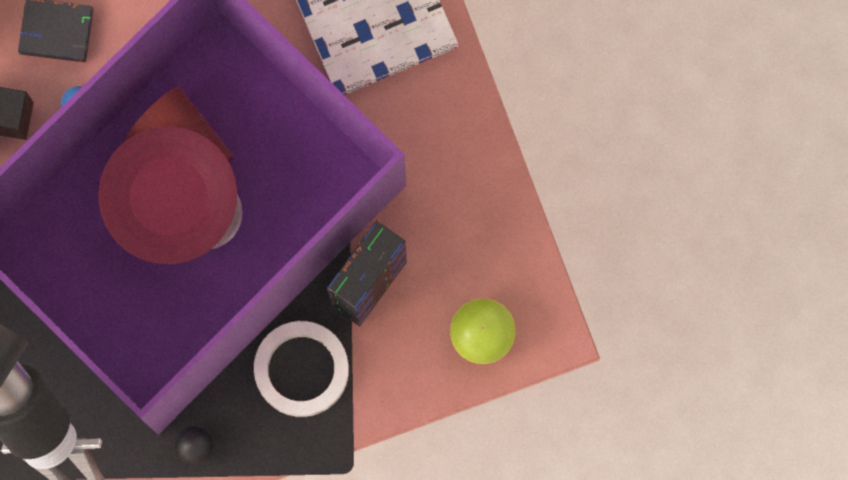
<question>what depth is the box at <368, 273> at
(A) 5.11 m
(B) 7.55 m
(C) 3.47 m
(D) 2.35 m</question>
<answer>(C)</answer>
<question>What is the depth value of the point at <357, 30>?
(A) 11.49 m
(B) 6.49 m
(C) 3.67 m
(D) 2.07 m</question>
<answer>(C)</answer>
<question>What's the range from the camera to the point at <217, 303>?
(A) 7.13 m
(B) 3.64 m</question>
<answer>(B)</answer>
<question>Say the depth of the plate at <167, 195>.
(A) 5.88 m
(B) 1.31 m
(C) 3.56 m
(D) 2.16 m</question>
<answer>(C)</answer>
